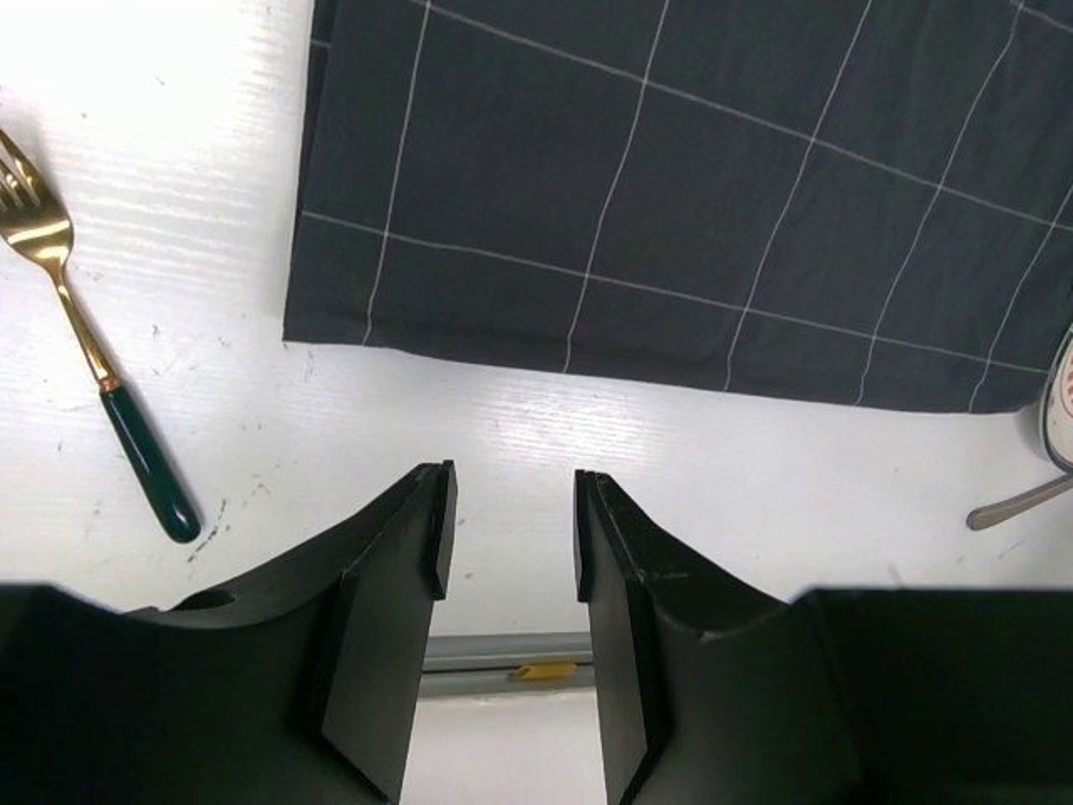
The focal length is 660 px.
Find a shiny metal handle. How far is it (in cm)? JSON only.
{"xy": [996, 512], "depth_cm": 51.6}
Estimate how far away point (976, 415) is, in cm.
46.1
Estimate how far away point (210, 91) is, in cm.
24.4
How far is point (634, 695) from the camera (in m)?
0.072
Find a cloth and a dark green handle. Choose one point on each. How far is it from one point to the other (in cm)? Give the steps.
Cloth: pixel (802, 200), depth ≈ 33.8 cm
Dark green handle: pixel (158, 478), depth ≈ 29.5 cm
Difference across the image ≈ 33.8 cm
Depth difference = 33.8 − 29.5 = 4.3 cm
Total distance = √(difference across the image² + depth difference²) = √(33.8² + 4.3²) = 34.1 cm
